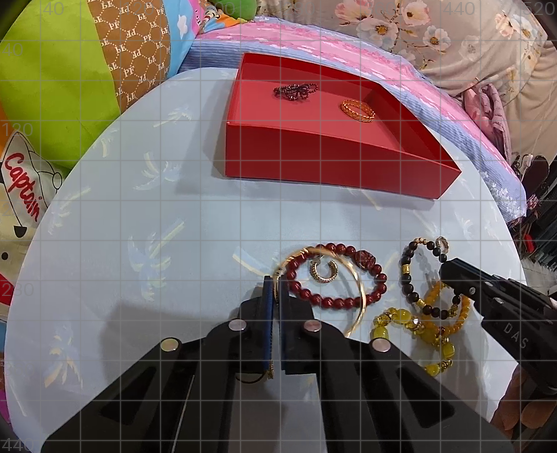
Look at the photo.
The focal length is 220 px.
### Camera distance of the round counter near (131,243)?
12.4 cm.

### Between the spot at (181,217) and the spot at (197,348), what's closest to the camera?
The spot at (197,348).

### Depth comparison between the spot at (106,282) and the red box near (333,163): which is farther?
The red box near (333,163).

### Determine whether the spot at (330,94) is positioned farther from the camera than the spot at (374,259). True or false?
True.

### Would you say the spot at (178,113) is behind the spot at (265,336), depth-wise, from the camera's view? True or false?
True.

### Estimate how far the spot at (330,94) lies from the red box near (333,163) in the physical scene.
23.7 cm.

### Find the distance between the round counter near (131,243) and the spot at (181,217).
4.0 cm.

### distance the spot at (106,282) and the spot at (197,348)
8.7 cm.

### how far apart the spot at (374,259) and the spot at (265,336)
10.7 cm.

